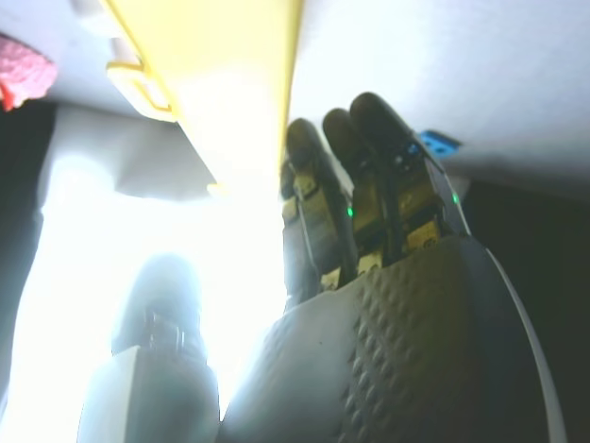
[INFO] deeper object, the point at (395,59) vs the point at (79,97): the point at (79,97)
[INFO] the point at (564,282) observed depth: 37.1 centimetres
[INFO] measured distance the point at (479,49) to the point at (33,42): 38.0 centimetres
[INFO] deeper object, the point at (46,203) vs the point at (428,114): the point at (46,203)
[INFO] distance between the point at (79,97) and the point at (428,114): 43.3 centimetres
